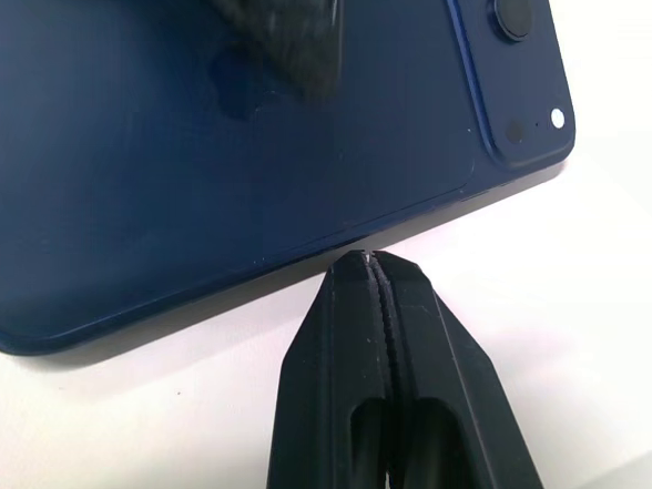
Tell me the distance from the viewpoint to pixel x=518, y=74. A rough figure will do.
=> 5 inches.
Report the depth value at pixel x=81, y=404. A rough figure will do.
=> 4 inches.
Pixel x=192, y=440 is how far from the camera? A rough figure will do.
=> 4 inches.
